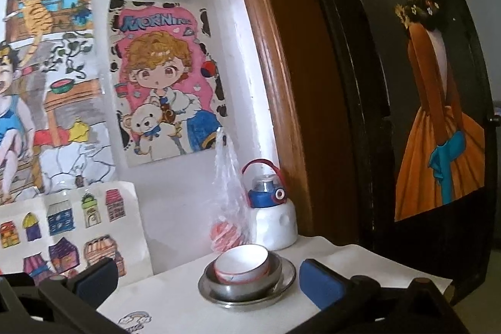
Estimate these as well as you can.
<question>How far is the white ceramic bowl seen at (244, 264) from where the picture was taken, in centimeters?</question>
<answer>About 42.7 cm.</answer>
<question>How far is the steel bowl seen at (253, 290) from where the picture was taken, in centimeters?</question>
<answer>About 39.4 cm.</answer>
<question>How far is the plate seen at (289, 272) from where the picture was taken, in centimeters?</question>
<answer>About 43.6 cm.</answer>
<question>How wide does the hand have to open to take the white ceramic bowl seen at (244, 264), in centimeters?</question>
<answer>About 8.3 cm.</answer>
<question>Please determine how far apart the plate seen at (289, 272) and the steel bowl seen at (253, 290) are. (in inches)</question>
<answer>About 3.1 in.</answer>
